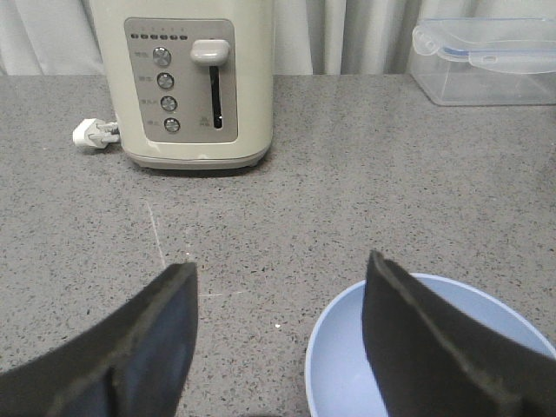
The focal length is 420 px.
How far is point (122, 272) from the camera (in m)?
0.33
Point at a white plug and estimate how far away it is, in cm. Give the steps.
Location: (93, 132)
Opposite edges: (96, 119), (96, 148)
Size in pixels = 148 - 119 = 29 px
Actual size ≈ 3.0 cm
Depth = focal length · actual size / size in pixels = 420 · 3.0 / 29 = 43.4 cm
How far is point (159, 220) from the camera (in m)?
0.38
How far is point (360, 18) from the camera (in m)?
0.61
